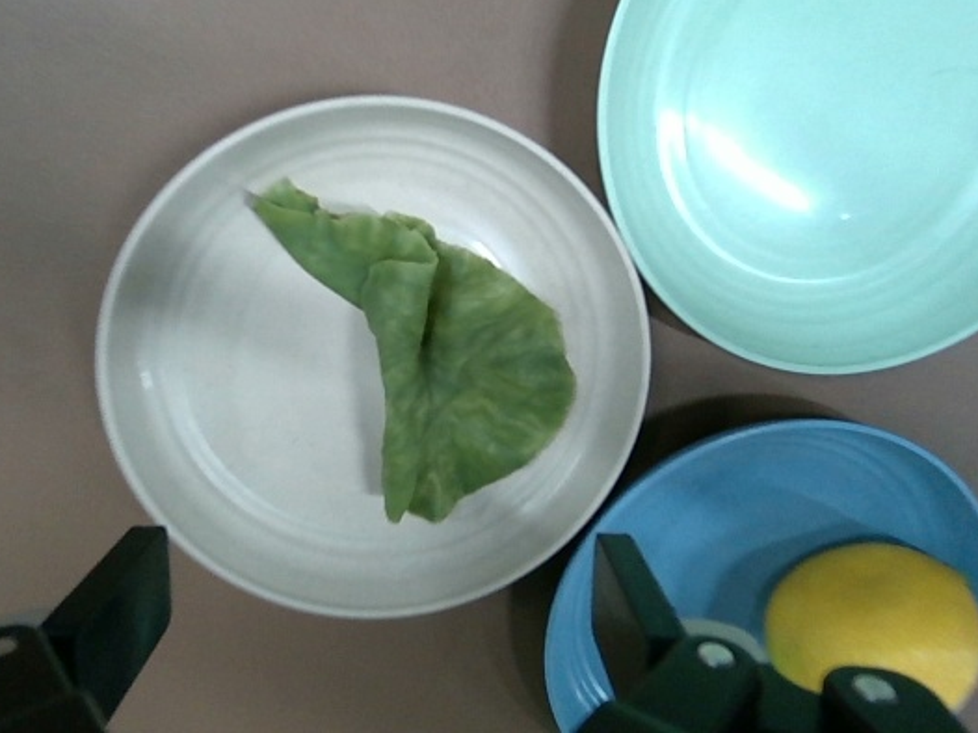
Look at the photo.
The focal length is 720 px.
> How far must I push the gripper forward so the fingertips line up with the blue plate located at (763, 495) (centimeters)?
~13.8 cm
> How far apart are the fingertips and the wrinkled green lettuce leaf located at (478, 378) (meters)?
~0.119 m
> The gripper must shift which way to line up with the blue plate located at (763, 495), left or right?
right
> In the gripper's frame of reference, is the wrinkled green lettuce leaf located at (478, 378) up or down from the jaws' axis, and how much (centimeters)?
up 2.0 cm
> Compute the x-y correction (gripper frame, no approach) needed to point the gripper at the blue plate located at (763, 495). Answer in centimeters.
right 15.3 cm / down 3.6 cm
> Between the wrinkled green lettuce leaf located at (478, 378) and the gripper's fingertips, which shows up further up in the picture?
the wrinkled green lettuce leaf located at (478, 378)
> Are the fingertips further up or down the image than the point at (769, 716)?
up
